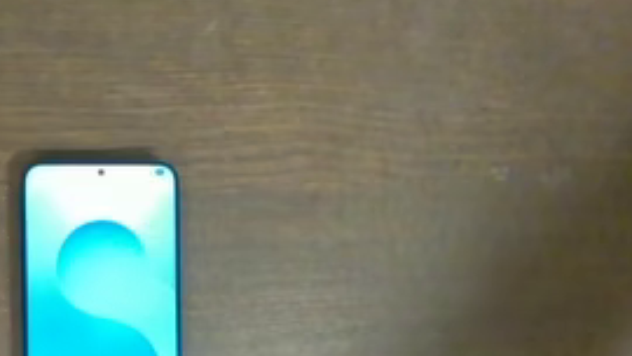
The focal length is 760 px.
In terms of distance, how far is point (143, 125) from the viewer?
0.371 m

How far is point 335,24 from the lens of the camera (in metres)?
0.421

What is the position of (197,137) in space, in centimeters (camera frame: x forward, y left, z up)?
(38.3, 6.0, 2.1)

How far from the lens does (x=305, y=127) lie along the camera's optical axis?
40.9 centimetres

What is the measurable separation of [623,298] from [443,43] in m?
0.186

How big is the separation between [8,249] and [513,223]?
28.0cm

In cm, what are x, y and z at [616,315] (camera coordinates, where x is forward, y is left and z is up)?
(48.5, -17.1, -8.1)

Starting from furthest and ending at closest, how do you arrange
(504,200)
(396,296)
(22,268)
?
(504,200)
(396,296)
(22,268)

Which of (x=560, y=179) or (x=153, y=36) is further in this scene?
(x=560, y=179)

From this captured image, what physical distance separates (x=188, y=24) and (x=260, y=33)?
0.039 meters

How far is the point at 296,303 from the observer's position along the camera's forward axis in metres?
0.399

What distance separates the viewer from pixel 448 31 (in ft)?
1.477

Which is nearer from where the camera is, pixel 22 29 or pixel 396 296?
pixel 22 29

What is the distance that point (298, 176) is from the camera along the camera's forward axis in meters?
0.405

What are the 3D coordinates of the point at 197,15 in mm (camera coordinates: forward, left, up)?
(388, 61, 82)

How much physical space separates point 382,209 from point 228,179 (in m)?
0.088

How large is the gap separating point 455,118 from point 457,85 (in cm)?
1.8

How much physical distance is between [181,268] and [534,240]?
0.684 feet

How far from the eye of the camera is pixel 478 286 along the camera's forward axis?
1.465 ft

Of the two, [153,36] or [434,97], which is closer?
[153,36]

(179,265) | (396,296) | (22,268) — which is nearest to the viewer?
(22,268)

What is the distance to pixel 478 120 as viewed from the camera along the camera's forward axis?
0.454 metres

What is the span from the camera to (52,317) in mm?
335
